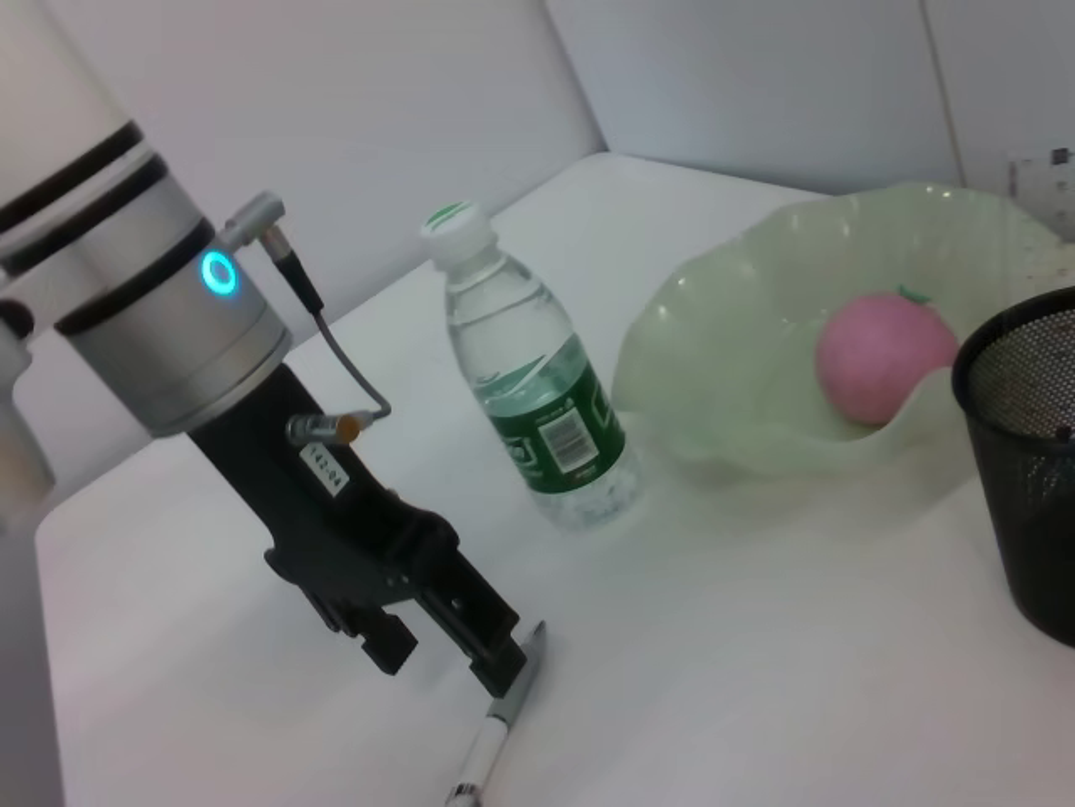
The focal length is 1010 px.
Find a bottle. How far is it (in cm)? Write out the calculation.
Position in the image: (533, 395)
Edge pixels: (442, 207), (608, 521)
Apparent span = √((608 - 442)² + (521 - 207)²) = 355 px
Actual span ≈ 18.2 cm
Distance = focal length · actual span / apparent span = 1010 · 18.2 / 355 = 51.8 cm
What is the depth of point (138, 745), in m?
0.549
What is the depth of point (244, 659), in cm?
56.9
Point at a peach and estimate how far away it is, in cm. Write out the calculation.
Position in the image: (884, 355)
Edge pixels: (827, 399), (928, 306)
Apparent span = √((928 - 827)² + (399 - 306)²) = 137 px
Actual span ≈ 6.2 cm
Distance = focal length · actual span / apparent span = 1010 · 6.2 / 137 = 45.7 cm
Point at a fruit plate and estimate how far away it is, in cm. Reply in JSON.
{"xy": [723, 335], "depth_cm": 57.8}
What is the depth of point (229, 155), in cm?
82.3
